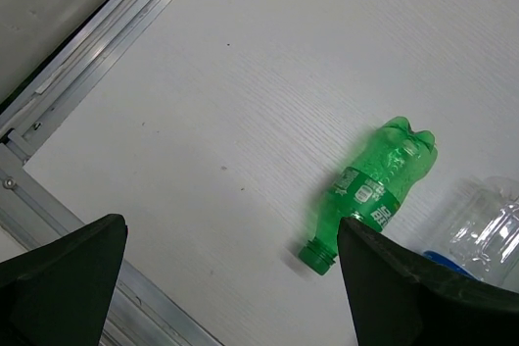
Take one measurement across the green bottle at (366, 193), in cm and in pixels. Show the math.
Real size ≈ 15.4 cm
Edge pixels: (309, 266), (416, 132)
Size in pixels = √((416 − 309)² + (266 − 132)²) = 171 px
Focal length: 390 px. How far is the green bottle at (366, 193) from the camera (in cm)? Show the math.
Distance = focal length × real size / size in pixels = 390 × 15.4 / 171 = 35.1 cm
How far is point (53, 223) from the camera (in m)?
0.39
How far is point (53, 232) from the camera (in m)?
0.39
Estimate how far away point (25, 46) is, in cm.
39.5
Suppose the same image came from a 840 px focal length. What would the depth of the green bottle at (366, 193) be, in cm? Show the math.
Distance = focal length × real size / size in pixels = 840 × 15.4 / 171 = 75.6 cm
